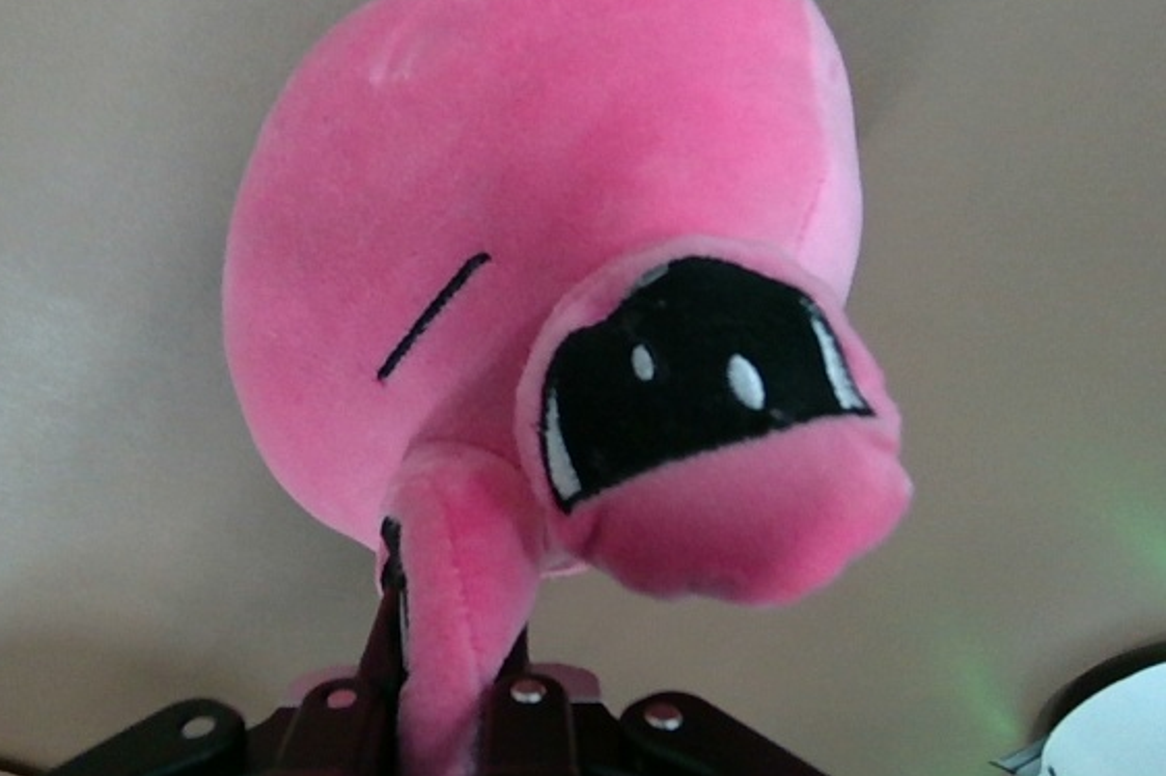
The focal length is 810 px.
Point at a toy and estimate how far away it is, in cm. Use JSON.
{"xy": [546, 229], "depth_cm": 16.1}
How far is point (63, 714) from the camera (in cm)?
41.6
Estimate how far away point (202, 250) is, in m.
0.288
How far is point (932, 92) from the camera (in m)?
0.279
